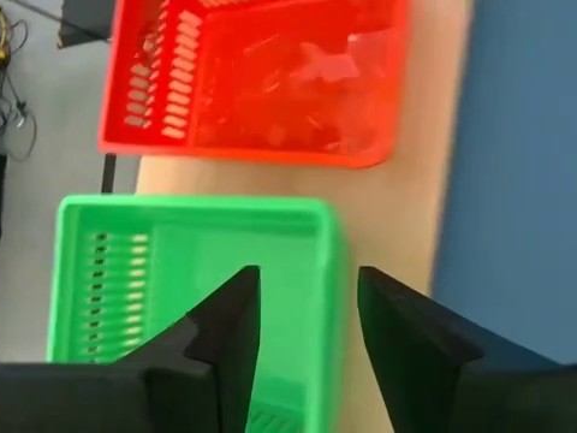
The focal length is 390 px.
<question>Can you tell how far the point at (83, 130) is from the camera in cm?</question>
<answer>163.6 centimetres.</answer>
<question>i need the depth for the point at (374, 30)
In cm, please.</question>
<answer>21.9 centimetres.</answer>
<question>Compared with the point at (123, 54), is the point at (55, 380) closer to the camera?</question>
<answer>Yep.</answer>
